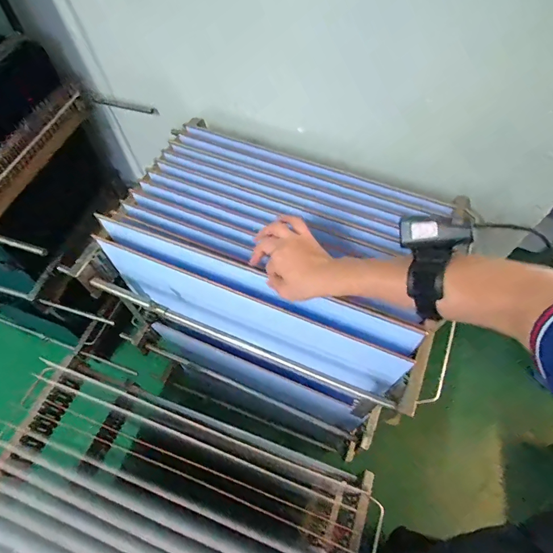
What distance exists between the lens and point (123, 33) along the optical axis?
755 millimetres

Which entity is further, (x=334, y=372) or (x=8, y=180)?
(x=8, y=180)

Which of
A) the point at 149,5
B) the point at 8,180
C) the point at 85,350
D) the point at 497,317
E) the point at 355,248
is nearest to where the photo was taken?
the point at 497,317

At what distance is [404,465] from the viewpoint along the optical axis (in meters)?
1.298

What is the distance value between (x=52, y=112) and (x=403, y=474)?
145.2 cm

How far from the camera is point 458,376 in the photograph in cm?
125.5

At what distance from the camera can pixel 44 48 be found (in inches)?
30.92

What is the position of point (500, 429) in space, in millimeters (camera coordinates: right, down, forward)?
(703, 482, 1196)

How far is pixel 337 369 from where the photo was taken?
65.8 cm

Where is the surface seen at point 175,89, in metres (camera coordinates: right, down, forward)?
(-0.216, -0.401, 0.825)

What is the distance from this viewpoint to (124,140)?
3.267 ft

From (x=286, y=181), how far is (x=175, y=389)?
765mm

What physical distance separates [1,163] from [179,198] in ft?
1.238

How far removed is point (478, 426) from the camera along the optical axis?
4.027 ft

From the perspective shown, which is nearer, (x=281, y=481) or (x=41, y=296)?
(x=281, y=481)

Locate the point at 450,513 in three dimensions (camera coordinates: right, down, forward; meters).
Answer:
(0.556, 0.756, 1.214)

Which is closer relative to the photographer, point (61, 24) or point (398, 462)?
point (61, 24)

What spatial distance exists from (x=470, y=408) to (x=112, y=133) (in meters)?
1.352

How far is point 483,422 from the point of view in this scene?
1218 millimetres

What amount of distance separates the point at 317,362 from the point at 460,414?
33.44 inches

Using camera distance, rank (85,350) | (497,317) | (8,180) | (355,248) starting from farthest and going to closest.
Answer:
(85,350) > (8,180) > (355,248) > (497,317)

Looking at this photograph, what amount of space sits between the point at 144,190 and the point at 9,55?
0.395 meters

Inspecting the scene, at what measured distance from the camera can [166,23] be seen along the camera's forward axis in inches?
28.38
